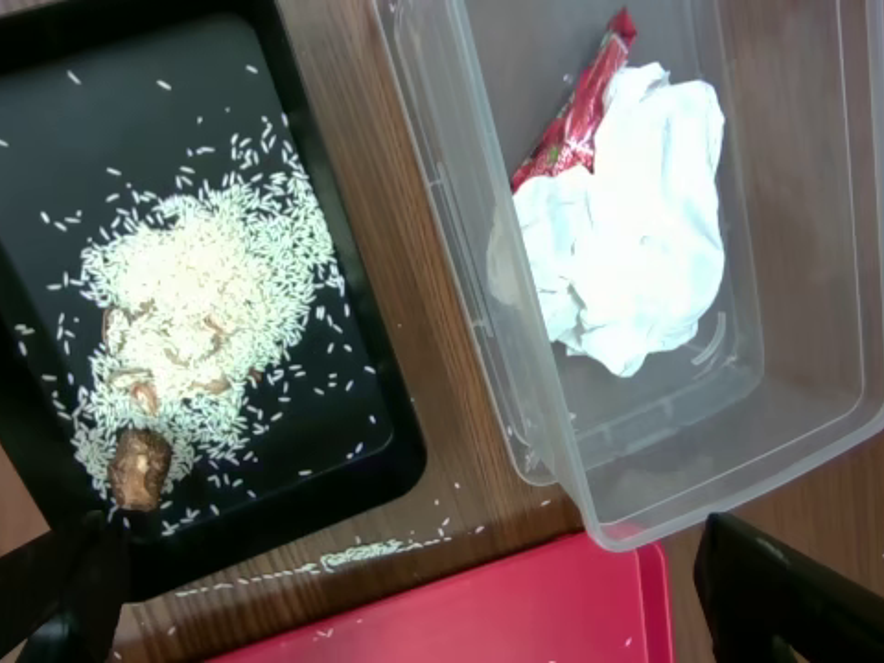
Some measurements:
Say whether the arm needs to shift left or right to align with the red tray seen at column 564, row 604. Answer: right
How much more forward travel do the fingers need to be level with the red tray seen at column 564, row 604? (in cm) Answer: 22.3
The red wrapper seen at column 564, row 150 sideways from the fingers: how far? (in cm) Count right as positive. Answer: +8.1
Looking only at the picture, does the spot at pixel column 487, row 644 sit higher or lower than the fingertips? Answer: lower
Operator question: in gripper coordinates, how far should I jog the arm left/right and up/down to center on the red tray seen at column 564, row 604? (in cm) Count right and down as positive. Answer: (+10.9, +28.6)
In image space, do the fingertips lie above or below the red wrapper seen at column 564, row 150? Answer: below
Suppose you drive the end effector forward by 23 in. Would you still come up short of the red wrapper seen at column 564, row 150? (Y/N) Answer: N
